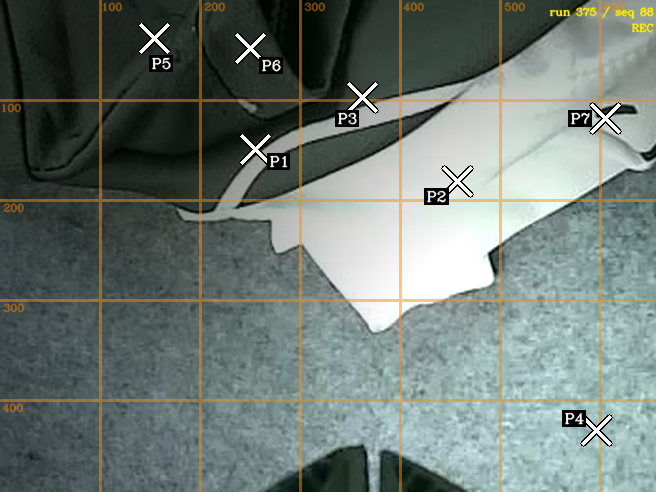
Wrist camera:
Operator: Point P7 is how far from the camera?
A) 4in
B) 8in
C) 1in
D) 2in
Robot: B)
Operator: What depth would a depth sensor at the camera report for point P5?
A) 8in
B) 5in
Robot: A)
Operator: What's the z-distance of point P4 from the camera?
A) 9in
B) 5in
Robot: A)
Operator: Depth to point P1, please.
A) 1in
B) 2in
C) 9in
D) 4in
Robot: C)
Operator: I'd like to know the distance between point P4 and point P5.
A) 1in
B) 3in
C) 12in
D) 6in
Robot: D)
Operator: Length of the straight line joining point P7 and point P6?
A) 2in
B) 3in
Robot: B)
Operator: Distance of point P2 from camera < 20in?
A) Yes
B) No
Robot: A)
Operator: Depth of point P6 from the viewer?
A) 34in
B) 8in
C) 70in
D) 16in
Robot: B)
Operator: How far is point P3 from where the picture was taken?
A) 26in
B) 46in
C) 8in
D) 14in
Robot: C)
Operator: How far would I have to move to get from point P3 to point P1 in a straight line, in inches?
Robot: 1in.
